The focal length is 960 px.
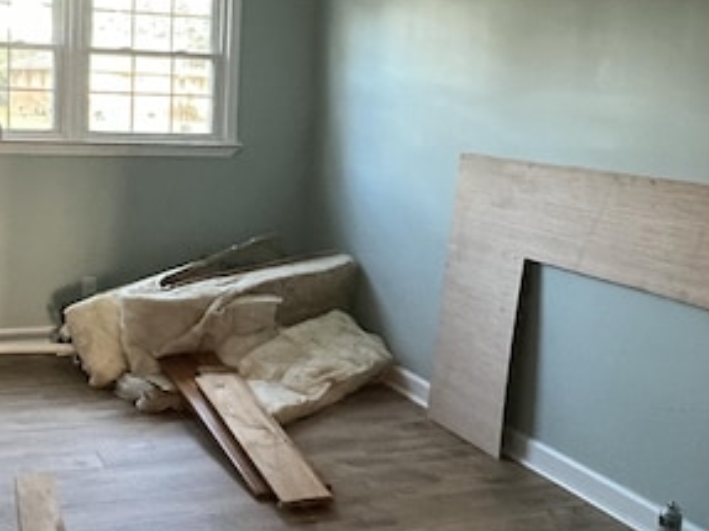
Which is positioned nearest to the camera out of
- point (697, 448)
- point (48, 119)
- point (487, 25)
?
point (697, 448)

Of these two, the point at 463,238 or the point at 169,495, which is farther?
the point at 463,238

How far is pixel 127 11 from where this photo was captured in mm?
5271

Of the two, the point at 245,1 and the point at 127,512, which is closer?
the point at 127,512

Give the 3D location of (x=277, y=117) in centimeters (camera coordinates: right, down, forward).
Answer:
(-47, -90, 574)

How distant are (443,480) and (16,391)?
207 centimetres

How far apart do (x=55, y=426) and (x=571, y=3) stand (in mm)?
2742

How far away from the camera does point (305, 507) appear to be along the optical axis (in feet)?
11.4

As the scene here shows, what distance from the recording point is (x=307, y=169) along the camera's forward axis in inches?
231

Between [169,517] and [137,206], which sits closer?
[169,517]

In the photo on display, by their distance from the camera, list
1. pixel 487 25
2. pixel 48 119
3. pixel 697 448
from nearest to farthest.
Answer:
pixel 697 448 < pixel 487 25 < pixel 48 119

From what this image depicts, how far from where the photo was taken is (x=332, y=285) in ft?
17.2

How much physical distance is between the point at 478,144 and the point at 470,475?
144 centimetres

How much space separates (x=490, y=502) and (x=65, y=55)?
3.24 metres

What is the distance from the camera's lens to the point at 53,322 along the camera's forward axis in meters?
5.28

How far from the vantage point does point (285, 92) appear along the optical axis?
573 centimetres

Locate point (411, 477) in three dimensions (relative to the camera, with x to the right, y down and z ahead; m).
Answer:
(0.21, 0.82, 3.83)

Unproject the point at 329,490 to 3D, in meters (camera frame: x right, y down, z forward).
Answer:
(-0.10, 0.82, 3.62)

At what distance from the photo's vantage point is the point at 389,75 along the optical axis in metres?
5.01

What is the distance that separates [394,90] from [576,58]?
1381 millimetres

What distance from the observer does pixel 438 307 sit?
15.3 ft

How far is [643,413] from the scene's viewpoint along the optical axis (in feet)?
11.6

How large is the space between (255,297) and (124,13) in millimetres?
1816
